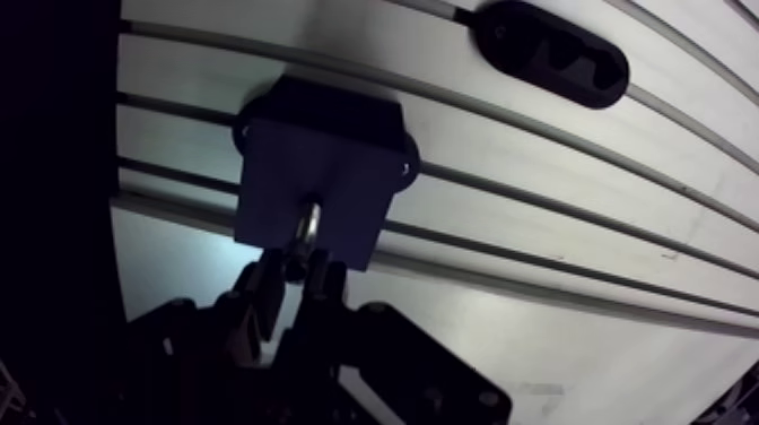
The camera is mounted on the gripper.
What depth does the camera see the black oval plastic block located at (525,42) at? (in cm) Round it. 21 cm.
